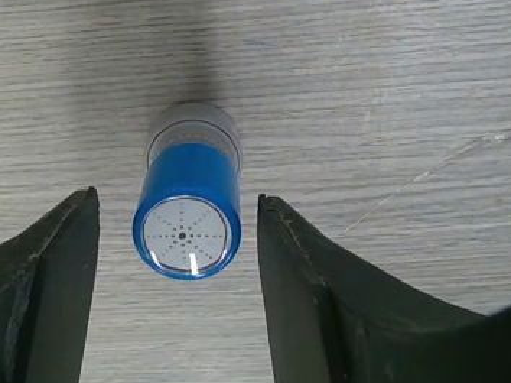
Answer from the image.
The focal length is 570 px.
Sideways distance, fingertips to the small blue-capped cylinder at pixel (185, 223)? My estimate is 0.1 inches to the right.
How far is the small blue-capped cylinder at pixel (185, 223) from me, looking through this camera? The small blue-capped cylinder at pixel (185, 223) sits about 5.5 inches away.
